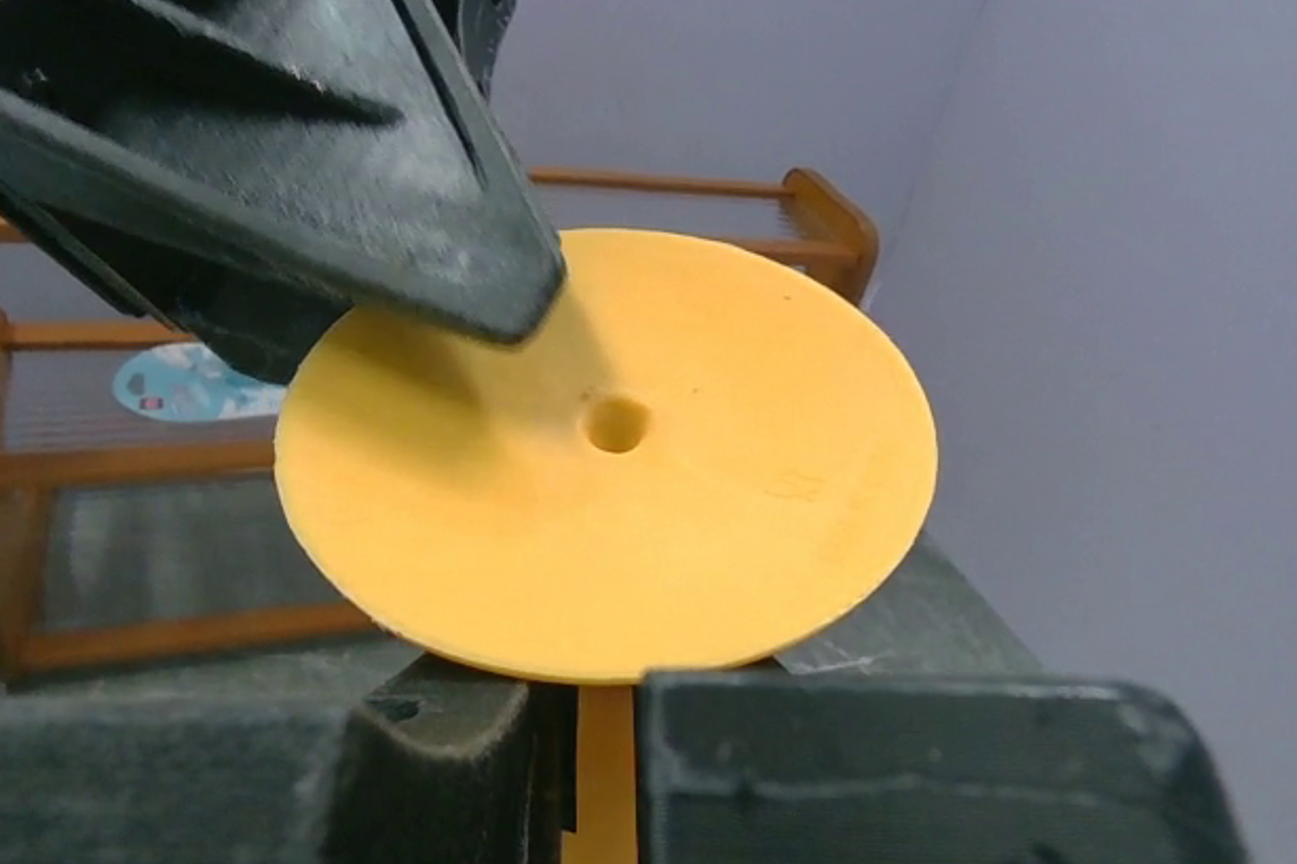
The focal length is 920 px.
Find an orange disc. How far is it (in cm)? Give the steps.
Position in the image: (603, 503)
Opposite edges: (322, 569), (903, 358)
Apparent size = sqrt((903 - 322)^2 + (569 - 358)^2) = 618 px
True size ≈ 7.0 cm
Distance = focal length * true size / apparent size = 920 * 7.0 / 618 = 10.4 cm
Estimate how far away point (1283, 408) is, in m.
0.56
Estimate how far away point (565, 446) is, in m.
0.10
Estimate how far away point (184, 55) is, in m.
0.12
